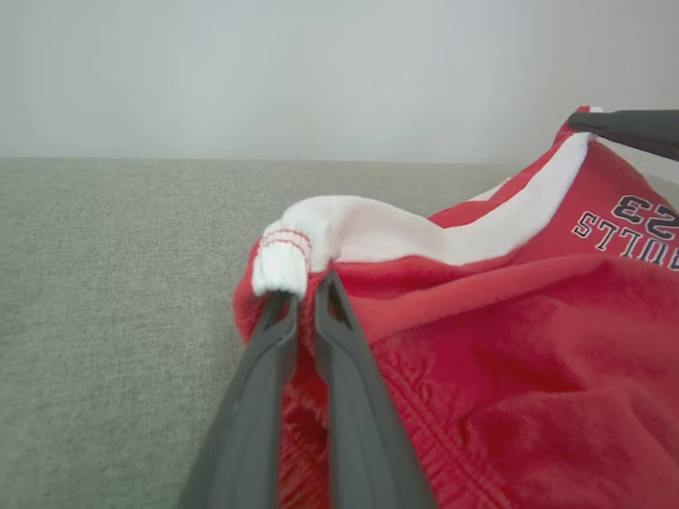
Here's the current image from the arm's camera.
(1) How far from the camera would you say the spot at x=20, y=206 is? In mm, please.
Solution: Around 163 millimetres
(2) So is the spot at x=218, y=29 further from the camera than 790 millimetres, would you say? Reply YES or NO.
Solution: NO
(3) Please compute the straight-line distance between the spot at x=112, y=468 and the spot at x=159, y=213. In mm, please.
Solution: Around 127 millimetres
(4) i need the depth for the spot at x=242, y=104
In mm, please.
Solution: Around 386 millimetres
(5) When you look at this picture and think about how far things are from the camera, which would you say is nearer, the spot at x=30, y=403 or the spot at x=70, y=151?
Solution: The spot at x=30, y=403
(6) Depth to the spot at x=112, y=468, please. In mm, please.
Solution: Around 88 millimetres
